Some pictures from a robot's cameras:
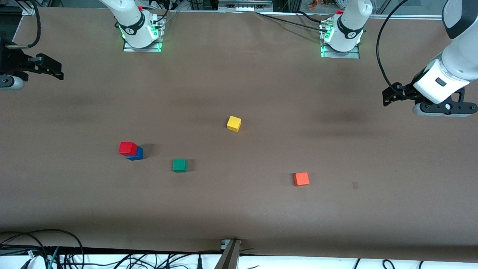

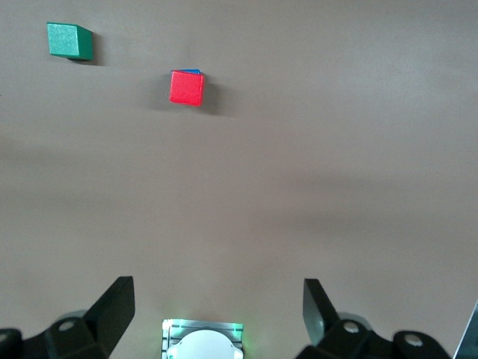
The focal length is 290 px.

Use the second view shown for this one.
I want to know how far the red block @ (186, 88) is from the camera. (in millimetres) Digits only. 466
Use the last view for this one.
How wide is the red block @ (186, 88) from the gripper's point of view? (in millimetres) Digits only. 53
